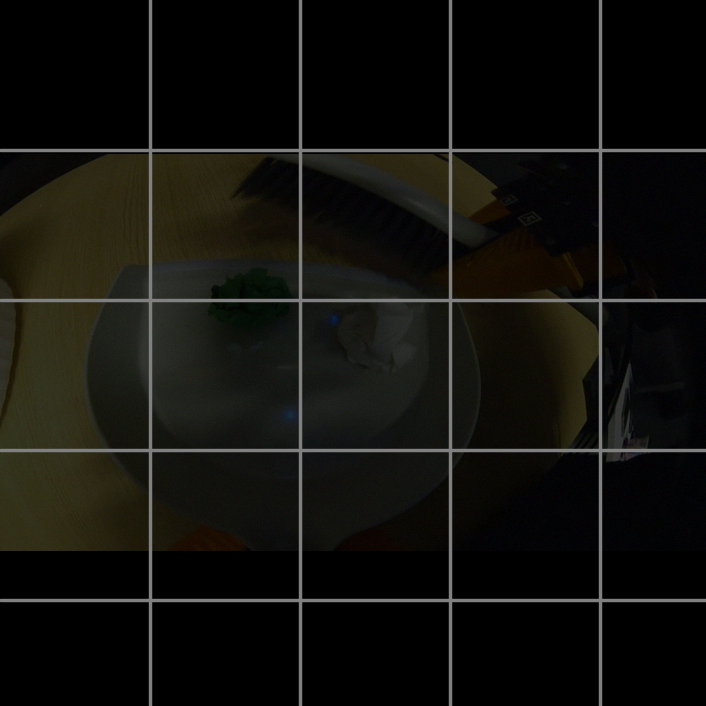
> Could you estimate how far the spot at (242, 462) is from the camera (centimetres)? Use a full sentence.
The distance from the camera to the spot at (242, 462) comes out to 13.0 cm.
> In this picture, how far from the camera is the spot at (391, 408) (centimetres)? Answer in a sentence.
The distance between the lens and the spot at (391, 408) is 16.6 cm.
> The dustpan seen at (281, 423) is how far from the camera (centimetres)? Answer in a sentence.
Judging by eye, the dustpan seen at (281, 423) is 14.6 cm from the camera.
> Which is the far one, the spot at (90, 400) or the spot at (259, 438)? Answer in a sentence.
In this photo, of the spot at (90, 400) and the spot at (259, 438), the more distant one is the spot at (259, 438).
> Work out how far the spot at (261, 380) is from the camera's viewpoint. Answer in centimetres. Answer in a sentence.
The distance between the lens and the spot at (261, 380) is 15.1 cm.
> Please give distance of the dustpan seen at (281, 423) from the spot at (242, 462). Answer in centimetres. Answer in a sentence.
The spot at (242, 462) lies at a distance from the dustpan seen at (281, 423) of about 3.5 cm.
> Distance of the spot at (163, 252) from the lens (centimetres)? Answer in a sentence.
The range from the camera to the spot at (163, 252) is 16.4 cm.
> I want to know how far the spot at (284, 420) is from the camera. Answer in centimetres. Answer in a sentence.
Measured from the camera, the spot at (284, 420) is 14.7 cm away.
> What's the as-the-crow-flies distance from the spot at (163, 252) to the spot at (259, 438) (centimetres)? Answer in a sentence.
The 3D distance between the spot at (163, 252) and the spot at (259, 438) comes to 18.4 cm.
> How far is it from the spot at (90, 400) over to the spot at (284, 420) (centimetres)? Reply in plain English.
Straight-line distance, the spot at (90, 400) to the spot at (284, 420): 11.0 cm.
